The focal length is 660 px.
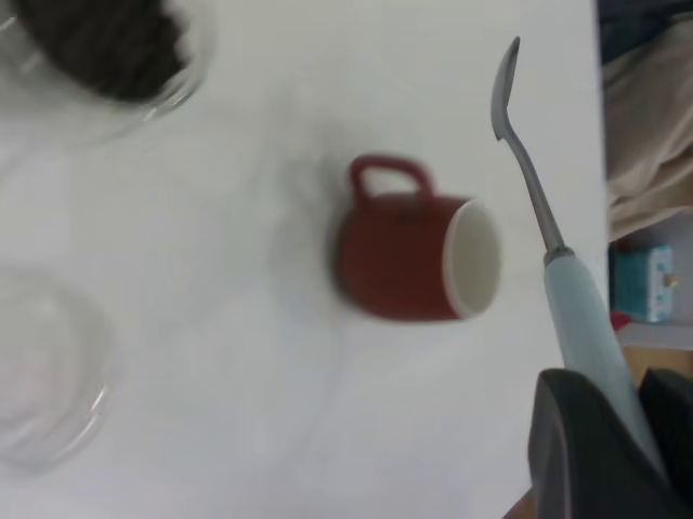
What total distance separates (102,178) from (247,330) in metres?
0.122

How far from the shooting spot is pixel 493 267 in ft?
1.477

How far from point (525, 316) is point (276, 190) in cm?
40.0

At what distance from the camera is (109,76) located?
240mm

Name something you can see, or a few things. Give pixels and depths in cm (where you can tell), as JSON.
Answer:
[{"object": "red cup", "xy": [412, 253], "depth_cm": 41.0}, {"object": "blue spoon", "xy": [585, 315]}, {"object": "teal box", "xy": [642, 282], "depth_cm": 163.6}]

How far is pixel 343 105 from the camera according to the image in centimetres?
46.0

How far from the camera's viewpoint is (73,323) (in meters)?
0.303

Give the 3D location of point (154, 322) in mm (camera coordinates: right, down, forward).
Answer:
(-101, 28, 339)

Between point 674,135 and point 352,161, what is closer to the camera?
point 352,161

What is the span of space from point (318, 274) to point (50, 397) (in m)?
0.189

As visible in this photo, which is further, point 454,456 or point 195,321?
point 454,456

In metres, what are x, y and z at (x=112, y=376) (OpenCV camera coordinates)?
(-0.116, 0.053, 0.320)

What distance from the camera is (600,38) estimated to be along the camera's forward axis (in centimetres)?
100.6

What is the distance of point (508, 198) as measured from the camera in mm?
675

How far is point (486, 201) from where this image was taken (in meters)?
0.637

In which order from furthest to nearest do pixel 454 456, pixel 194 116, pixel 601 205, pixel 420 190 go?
pixel 601 205 → pixel 454 456 → pixel 420 190 → pixel 194 116

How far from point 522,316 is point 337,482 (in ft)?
1.076

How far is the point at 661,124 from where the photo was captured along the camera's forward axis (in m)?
1.005
